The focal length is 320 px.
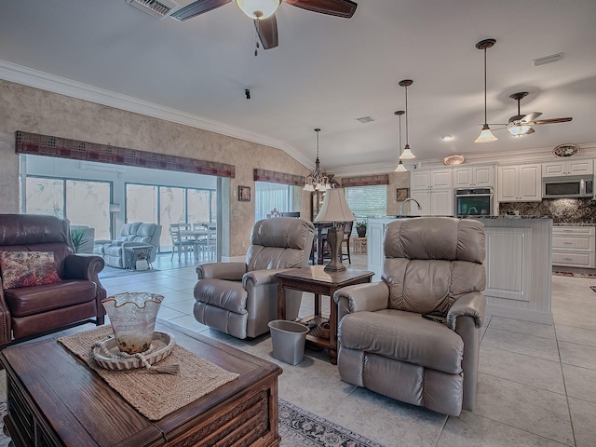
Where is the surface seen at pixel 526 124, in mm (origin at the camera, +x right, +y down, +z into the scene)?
(2918, -1266, 4062)

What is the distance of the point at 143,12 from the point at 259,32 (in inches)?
49.2

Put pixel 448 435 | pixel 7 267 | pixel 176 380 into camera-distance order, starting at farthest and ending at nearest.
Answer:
pixel 7 267 → pixel 448 435 → pixel 176 380

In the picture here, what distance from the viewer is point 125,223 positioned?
9.08 metres

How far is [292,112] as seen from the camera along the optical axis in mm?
5383

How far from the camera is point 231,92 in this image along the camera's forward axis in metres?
4.53

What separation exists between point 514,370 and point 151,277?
522 centimetres

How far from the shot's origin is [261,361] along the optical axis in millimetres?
1376

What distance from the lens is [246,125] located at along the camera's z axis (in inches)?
238

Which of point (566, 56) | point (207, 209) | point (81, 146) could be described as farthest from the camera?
point (207, 209)

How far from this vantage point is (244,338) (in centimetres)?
269

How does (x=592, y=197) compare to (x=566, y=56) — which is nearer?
(x=566, y=56)

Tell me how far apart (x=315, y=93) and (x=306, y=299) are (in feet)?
9.49

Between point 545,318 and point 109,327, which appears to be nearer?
point 109,327

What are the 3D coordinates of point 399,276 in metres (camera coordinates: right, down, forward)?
(0.74, 0.38, 2.32)

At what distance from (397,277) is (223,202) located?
4526 millimetres

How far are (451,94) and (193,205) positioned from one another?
850cm

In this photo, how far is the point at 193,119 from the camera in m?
5.48

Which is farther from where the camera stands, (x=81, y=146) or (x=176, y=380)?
(x=81, y=146)

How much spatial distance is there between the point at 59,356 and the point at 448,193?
7336mm

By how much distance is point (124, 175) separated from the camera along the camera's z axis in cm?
903

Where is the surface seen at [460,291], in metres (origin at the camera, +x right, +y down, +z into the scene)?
(1.07, 0.45, 2.09)

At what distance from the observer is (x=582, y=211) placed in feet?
20.2
